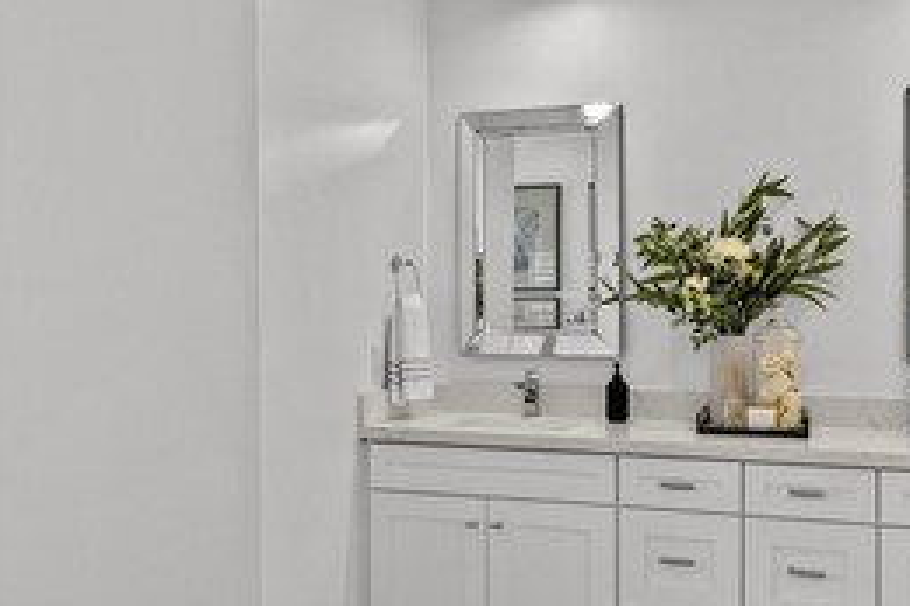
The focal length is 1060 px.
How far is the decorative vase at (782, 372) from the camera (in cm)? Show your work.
Opposite edges: (774, 313), (782, 430)
True size ≈ 36.0 cm
Size in pixels = √((782 - 774)² + (430 - 313)²) = 117 px
Distance from the camera = focal length × true size / size in pixels = 1060 × 36.0 / 117 = 326.2 cm
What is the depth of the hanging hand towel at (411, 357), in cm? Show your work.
Opposite edges: (409, 292), (409, 408)
True size ≈ 37.6 cm
Size in pixels = 408 - 292 = 116 px
Distance from the camera = focal length × true size / size in pixels = 1060 × 37.6 / 116 = 343.6 cm
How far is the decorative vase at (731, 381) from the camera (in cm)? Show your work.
Opposite edges: (732, 335), (730, 428)
True size ≈ 28.6 cm
Size in pixels = √((732 - 730)² + (428 - 335)²) = 93 px
Distance from the camera = focal length × true size / size in pixels = 1060 × 28.6 / 93 = 326.0 cm
